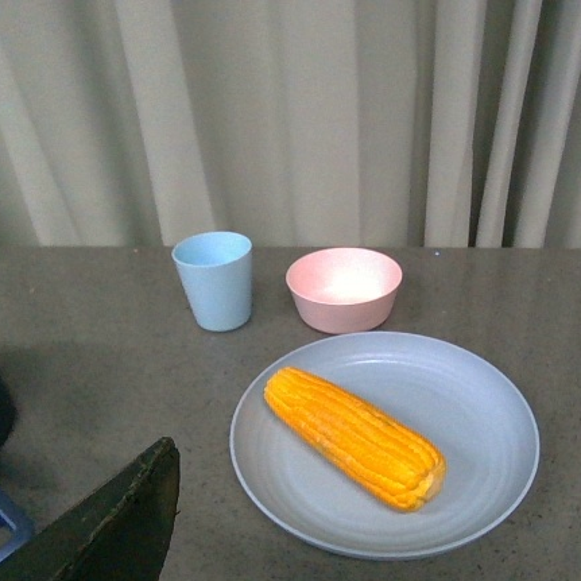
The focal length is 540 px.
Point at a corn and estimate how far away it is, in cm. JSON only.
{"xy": [374, 448], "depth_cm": 36.0}
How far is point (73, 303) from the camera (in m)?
0.61
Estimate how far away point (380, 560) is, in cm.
31.7
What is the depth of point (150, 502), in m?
0.09
